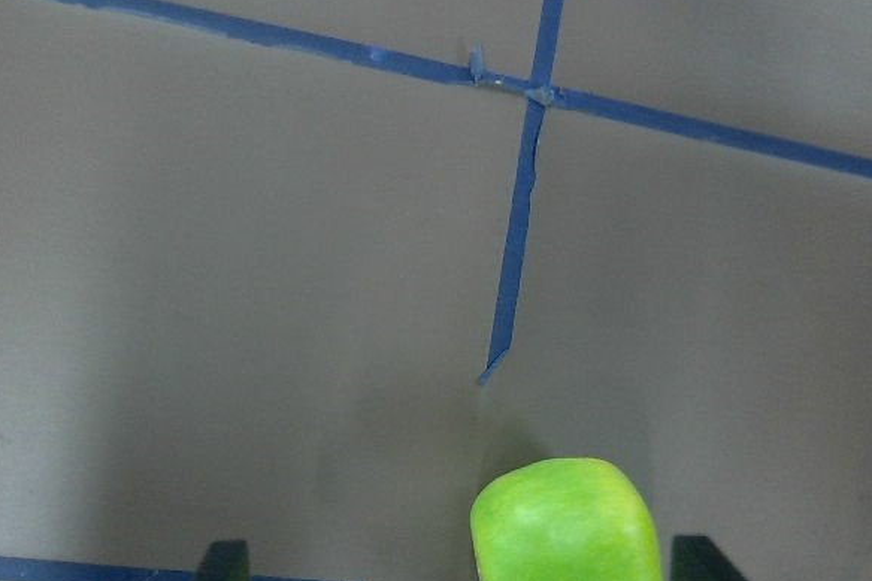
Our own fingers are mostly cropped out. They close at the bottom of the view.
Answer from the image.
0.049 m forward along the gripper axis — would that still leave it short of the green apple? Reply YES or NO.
YES

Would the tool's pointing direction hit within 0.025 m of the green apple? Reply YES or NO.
NO

